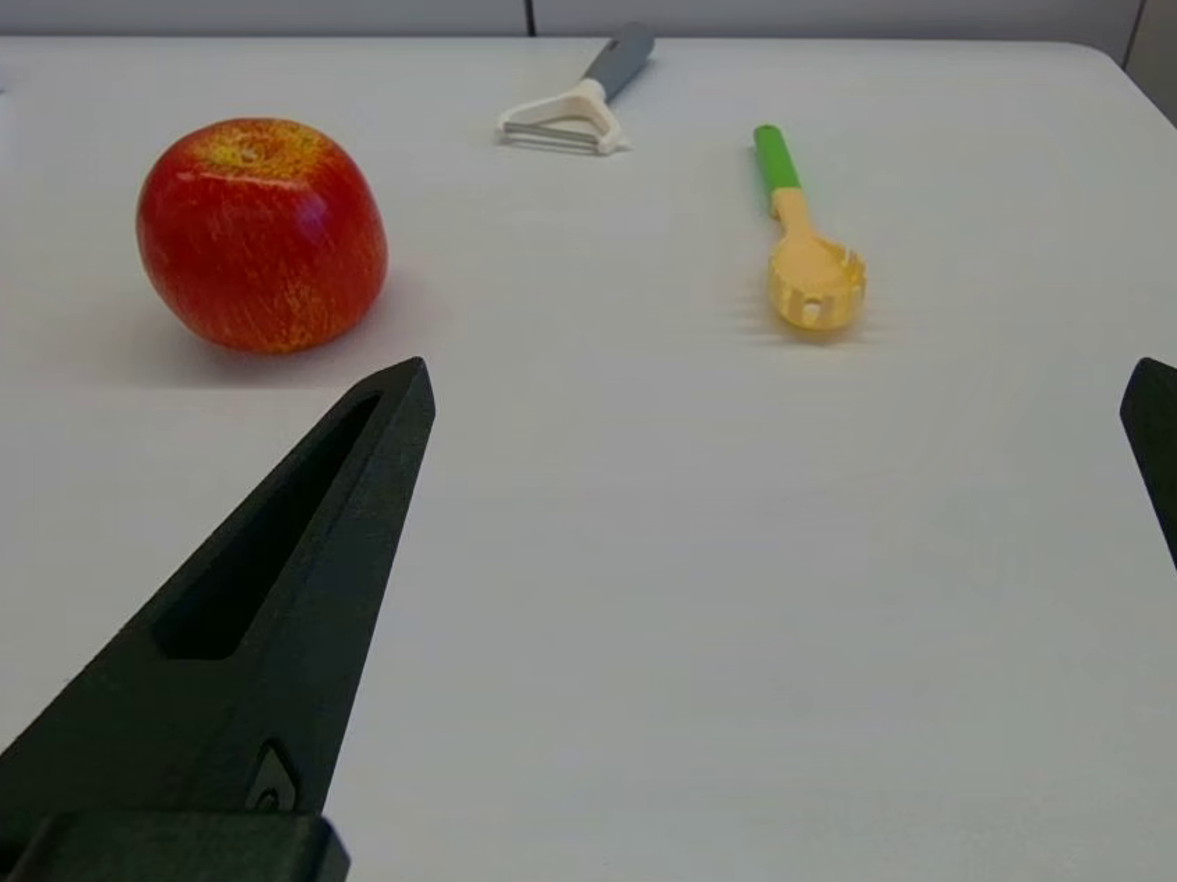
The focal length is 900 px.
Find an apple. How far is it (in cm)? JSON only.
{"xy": [260, 234], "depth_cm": 31.1}
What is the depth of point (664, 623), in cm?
26.3
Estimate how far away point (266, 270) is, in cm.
31.8
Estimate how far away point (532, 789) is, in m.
0.229
